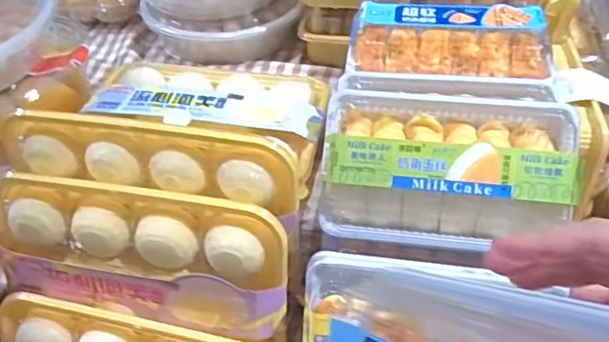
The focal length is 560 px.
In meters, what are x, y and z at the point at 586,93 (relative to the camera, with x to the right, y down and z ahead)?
(0.287, -0.079, 0.572)

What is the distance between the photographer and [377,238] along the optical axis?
48.9 cm

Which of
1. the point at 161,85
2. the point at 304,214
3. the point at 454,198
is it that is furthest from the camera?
the point at 161,85

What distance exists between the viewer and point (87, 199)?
1.631 feet

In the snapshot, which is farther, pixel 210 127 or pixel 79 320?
pixel 210 127

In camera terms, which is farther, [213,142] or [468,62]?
[468,62]

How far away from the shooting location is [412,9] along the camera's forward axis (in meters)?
0.609

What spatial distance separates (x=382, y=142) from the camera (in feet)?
1.508

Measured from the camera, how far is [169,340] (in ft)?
1.590

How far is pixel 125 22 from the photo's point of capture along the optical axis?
84.8 cm

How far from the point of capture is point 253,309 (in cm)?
47.5

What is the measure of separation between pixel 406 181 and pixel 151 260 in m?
0.225

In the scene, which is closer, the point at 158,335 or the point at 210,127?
the point at 158,335

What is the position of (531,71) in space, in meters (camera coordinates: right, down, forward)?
(0.224, -0.099, 0.555)

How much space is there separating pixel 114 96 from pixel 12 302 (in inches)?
9.95

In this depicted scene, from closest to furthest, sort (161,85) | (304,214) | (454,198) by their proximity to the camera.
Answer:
(454,198)
(304,214)
(161,85)

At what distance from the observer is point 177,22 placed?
74.9cm

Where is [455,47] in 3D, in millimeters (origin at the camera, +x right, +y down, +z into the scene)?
(156, -127, 578)

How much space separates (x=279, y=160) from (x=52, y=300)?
0.249m

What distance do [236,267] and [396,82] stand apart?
0.768 feet

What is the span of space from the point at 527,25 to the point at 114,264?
18.57 inches

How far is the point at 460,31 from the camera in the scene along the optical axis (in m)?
0.577

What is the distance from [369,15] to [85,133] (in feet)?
1.031
